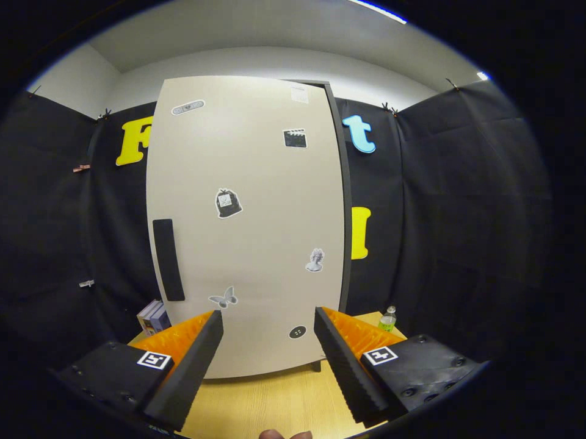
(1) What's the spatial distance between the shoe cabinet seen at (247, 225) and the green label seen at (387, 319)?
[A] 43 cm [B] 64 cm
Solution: [B]
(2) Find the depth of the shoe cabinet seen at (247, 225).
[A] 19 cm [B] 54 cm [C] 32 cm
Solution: [C]
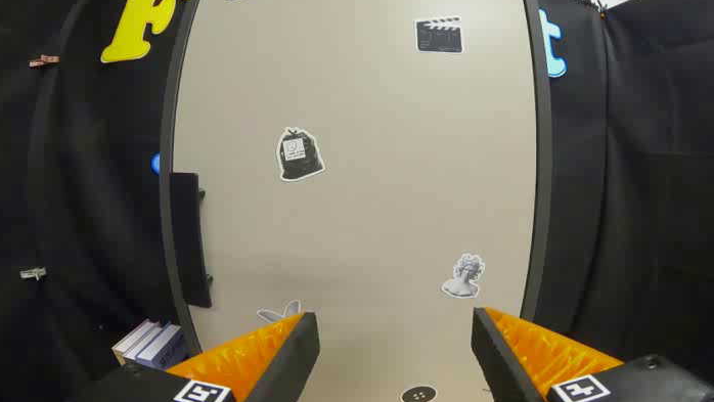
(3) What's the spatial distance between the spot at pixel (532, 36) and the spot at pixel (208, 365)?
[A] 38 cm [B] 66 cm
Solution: [A]
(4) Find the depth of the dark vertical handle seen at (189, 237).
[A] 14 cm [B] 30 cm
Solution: [B]
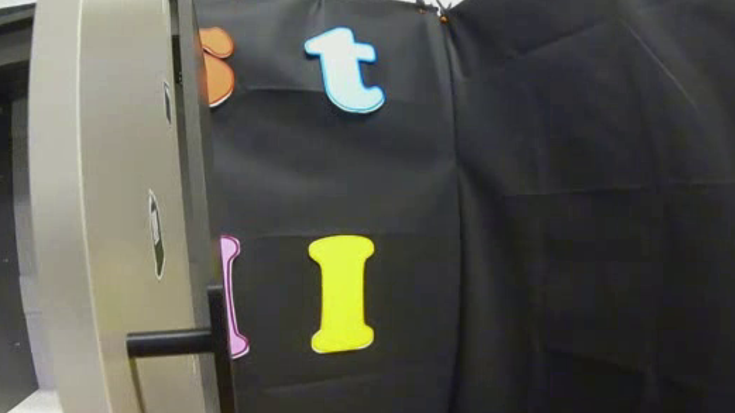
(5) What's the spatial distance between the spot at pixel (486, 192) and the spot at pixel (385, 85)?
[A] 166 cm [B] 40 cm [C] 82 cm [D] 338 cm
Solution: [B]
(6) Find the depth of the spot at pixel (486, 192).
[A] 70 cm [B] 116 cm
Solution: [B]
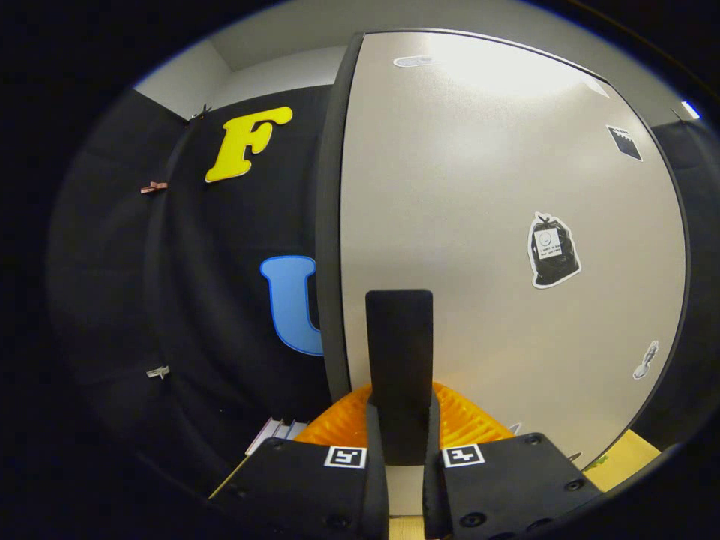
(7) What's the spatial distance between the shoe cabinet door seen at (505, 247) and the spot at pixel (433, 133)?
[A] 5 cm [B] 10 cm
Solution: [B]
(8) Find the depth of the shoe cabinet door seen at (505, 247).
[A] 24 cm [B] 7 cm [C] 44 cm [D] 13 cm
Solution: [D]
